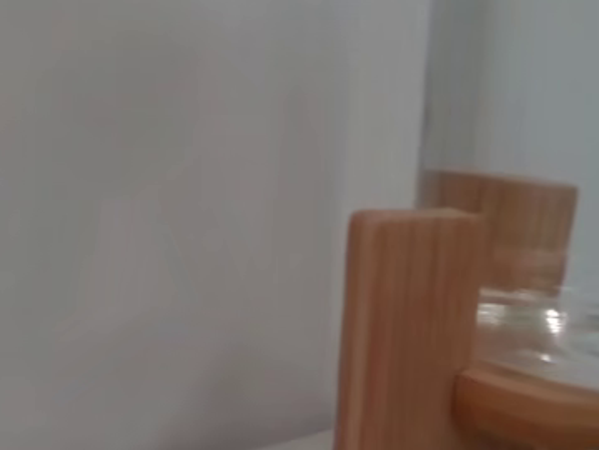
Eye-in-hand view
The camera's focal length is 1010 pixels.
Looking at the spot at (130, 37) and the spot at (223, 340), the camera sits closer to the spot at (130, 37).
The spot at (514, 72) has a depth from the camera of 27.8 centimetres.
Looking at the spot at (5, 175) and the spot at (390, 234), the camera sits closer to the spot at (390, 234).
Looking through the camera, the spot at (112, 380) is about 42.9 centimetres away.
